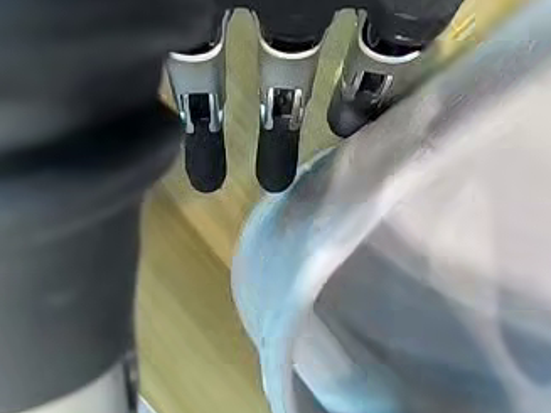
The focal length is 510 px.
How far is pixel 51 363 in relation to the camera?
50 millimetres

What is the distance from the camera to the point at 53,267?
47mm

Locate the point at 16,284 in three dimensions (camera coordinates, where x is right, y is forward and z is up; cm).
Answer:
(-2.4, 4.5, -0.7)

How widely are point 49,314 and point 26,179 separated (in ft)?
0.046

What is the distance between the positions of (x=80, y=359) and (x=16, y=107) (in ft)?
0.089

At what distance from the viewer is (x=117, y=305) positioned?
0.181ft

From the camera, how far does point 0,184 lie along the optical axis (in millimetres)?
42

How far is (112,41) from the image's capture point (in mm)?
45

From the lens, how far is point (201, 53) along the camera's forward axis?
4.42 inches

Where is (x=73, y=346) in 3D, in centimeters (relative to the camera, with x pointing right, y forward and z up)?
(-2.1, 5.1, -1.4)

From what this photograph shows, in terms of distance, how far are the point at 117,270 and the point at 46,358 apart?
0.011 meters

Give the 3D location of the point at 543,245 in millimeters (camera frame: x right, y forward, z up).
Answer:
(69, 136, -10)

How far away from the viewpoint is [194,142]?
0.147m

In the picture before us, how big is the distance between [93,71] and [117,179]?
0.010 meters

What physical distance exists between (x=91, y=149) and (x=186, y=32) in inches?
0.68

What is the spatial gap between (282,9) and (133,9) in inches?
1.67

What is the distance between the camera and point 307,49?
0.121 metres

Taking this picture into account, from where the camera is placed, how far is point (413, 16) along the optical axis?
0.090 metres
